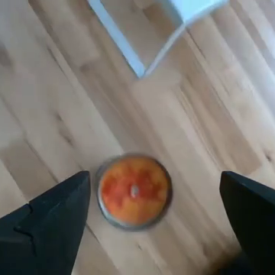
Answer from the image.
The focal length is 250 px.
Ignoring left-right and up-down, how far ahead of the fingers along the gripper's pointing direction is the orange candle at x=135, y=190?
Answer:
5 inches
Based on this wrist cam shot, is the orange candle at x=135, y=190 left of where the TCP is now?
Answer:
yes
